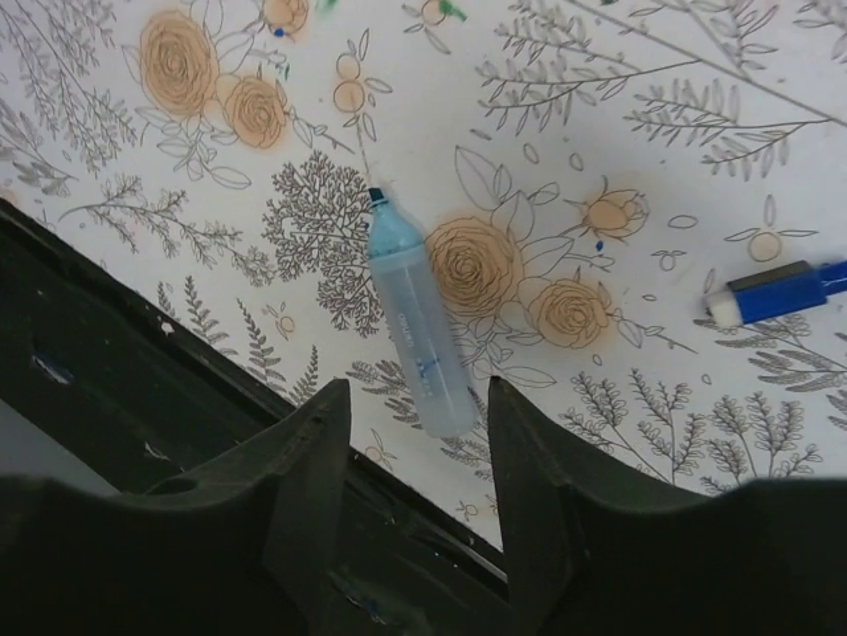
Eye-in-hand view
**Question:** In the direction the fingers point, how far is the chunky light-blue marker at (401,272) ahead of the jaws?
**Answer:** 6 centimetres.

